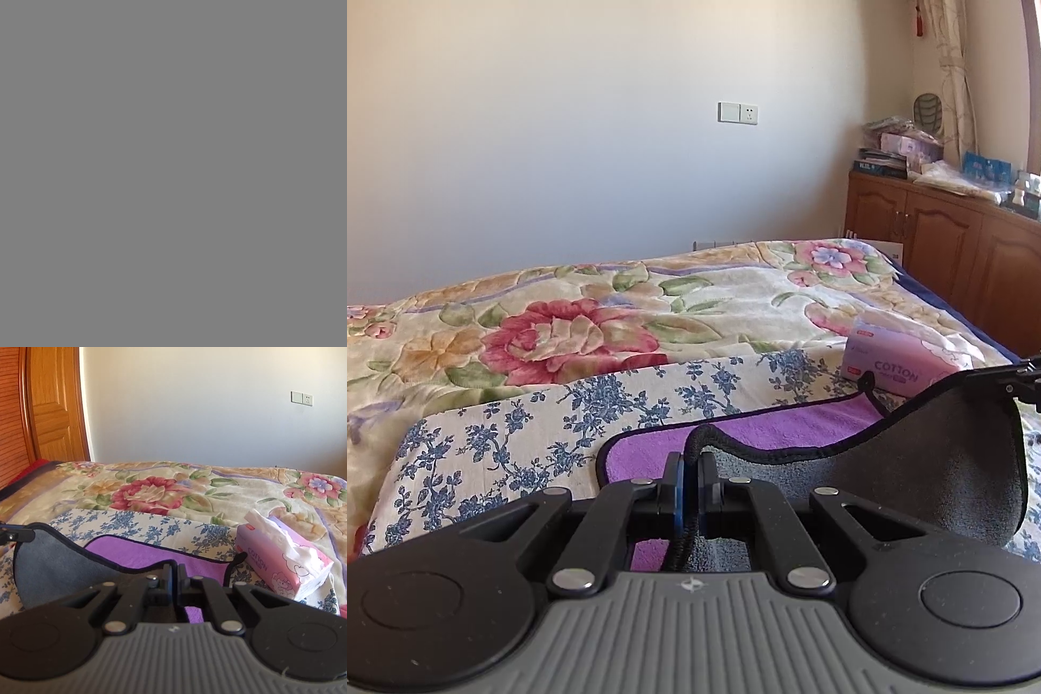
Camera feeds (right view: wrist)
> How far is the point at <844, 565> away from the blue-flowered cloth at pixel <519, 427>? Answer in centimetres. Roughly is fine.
36 centimetres
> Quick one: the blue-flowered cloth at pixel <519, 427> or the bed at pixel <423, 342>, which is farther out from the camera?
the bed
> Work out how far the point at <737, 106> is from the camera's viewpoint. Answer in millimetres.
1411 millimetres
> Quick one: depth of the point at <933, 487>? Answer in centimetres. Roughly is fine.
20 centimetres
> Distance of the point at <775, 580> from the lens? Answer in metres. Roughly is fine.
0.06 metres
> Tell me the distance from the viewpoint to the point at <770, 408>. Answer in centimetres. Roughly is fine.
39 centimetres
